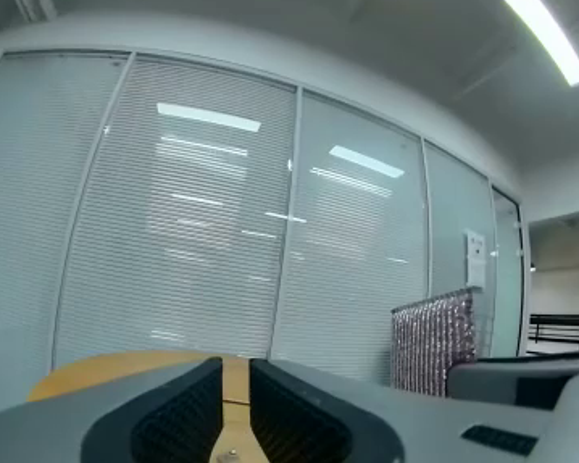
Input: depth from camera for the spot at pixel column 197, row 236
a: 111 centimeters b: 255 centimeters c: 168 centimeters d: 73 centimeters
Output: a
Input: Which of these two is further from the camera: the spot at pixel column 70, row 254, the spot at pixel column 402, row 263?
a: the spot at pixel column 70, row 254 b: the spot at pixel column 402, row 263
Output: b
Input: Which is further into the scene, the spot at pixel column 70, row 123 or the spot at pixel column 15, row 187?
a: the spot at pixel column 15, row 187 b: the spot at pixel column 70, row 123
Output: b
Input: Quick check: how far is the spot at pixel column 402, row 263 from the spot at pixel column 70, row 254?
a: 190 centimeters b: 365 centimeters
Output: a
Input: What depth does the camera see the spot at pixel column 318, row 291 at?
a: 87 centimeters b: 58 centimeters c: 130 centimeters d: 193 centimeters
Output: c
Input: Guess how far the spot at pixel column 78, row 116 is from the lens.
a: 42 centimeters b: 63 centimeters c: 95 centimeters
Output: c
